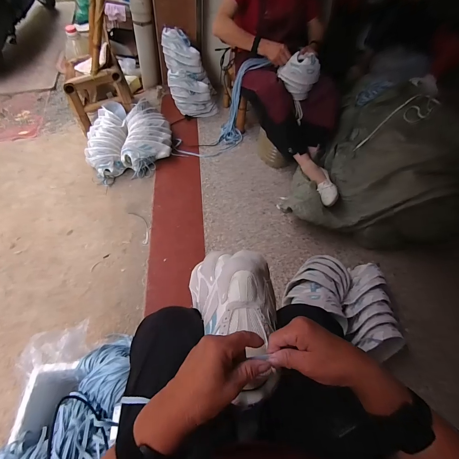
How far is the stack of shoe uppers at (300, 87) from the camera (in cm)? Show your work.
Edges: (277, 70), (300, 124)
Real size ≈ 24.0 cm
Size in pixels = sqrt((300 - 277)^2 + (124 - 70)^2) = 59 px
Focal length ≈ 260 px
Distance = focal length * real size / size in pixels = 260 * 24.0 / 59 = 105.8 cm
